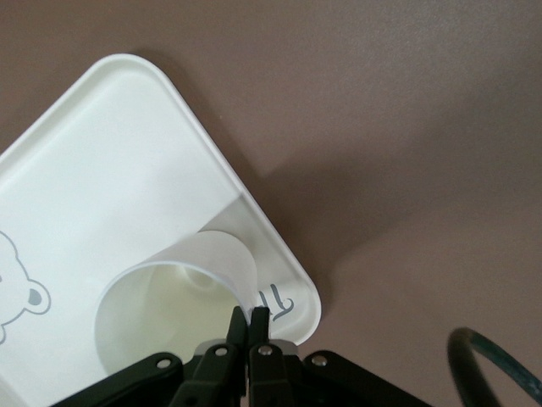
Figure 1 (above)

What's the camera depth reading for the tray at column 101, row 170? 22.2 cm
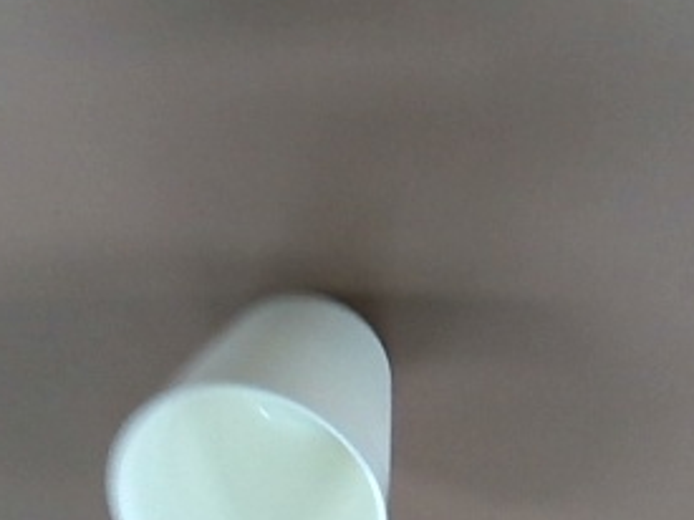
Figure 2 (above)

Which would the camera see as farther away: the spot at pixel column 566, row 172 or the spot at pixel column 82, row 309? the spot at pixel column 82, row 309
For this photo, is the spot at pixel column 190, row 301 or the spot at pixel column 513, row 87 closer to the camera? the spot at pixel column 513, row 87
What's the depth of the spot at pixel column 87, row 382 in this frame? 34.5 cm
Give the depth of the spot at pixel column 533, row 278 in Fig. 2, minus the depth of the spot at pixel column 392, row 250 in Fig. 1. 9.0 cm
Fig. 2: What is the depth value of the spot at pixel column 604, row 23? 27.1 cm
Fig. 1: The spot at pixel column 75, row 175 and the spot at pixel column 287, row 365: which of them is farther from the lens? the spot at pixel column 75, row 175
